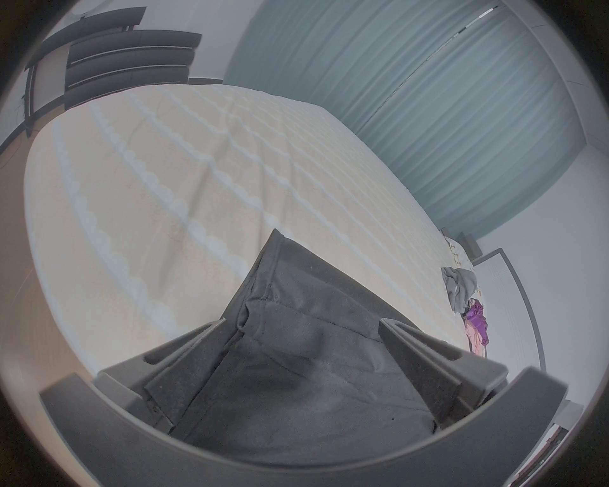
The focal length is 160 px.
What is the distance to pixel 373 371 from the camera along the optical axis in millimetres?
159

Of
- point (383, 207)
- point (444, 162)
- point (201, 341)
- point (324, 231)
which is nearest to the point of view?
point (201, 341)

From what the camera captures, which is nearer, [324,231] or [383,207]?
[324,231]

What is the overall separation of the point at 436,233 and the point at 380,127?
3.320 ft

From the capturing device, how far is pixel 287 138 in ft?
1.159

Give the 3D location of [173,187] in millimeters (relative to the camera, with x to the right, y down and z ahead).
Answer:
(-141, -60, 143)

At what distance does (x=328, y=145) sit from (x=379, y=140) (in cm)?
111.9

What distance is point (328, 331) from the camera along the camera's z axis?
15.7cm

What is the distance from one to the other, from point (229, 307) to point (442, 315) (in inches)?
22.89

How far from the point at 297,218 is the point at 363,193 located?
290 millimetres

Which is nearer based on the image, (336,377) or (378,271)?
(336,377)

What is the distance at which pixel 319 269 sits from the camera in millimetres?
198

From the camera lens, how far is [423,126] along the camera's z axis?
1.008 metres

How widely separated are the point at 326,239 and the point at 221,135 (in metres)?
0.249

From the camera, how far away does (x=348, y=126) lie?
128.0 cm

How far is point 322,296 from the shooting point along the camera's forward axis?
0.178 metres

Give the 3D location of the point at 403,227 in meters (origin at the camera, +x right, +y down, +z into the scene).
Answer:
(0.336, -0.053, 0.503)

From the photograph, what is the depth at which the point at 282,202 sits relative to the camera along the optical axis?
23.0cm

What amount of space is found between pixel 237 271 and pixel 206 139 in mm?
218

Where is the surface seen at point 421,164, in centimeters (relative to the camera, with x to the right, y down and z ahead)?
(106.2, -71.5, 120.0)

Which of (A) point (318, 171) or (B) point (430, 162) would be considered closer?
(A) point (318, 171)

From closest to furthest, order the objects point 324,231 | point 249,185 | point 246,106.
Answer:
point 249,185, point 324,231, point 246,106

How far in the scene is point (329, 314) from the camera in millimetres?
171
